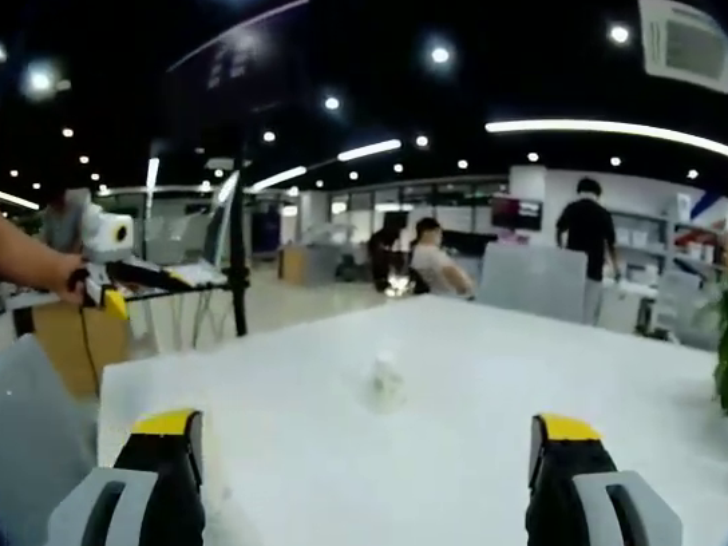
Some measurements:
**Question:** Where along the depth axis is the point at <204, 198>, counting from the camera (meters)? Just the number.
**Answer:** 5.42

**Question:** The point at <208, 347> and the point at <349, 129>: how much farther off is the second one (meters)? Just the number.
**Answer:** 3.68

**Question:** Could you work out the distance between the point at <394, 277> and the point at <204, 198> (meters)? Just the number.
**Answer:** 4.45

**Question:** The point at <179, 202> or the point at <422, 134>, which one's closer?
**Answer:** point at <422, 134>

**Question:** how about the point at <394, 277>, is it farther than 4 meters from the camera
**Answer:** Yes

**Question:** How far from the point at <208, 347> is the point at <179, 202> (meters)? Just the number.
**Answer:** 6.18

**Question:** Give the depth of the point at <375, 452> relative to the camera. Measure in meters. Just the number.
**Answer:** 0.28

